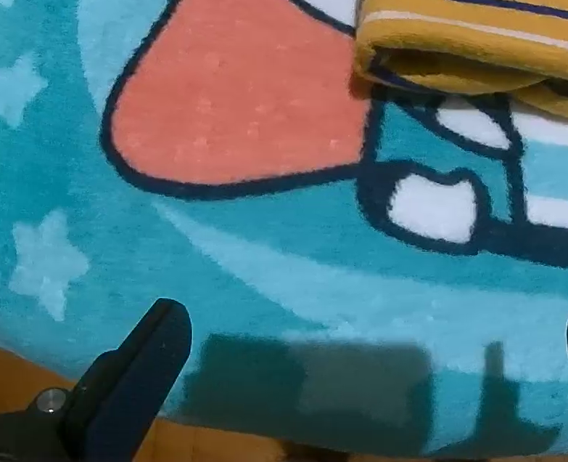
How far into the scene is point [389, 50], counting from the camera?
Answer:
0.177m
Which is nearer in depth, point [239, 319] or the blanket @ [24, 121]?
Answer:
Point [239, 319]
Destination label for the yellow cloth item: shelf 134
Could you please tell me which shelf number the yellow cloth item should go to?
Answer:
The yellow cloth item should go to shelf 134.
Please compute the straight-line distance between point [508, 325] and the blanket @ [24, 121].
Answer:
0.273m
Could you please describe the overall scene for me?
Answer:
A soft teal fabric with a cartoon-style print in coral, white and dark navy fills most of the view. A mustard-yellow cloth item with stripes rests on it at the upper right. A dark gripper finger reaches in from the lower left, and shadows fall across the bottom of the fabric.
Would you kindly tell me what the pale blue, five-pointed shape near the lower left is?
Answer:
It is a star printed on the teal fabric.
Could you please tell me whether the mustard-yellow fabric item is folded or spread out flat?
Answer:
The mustard-yellow fabric item is folded.
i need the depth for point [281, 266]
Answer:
0.186m
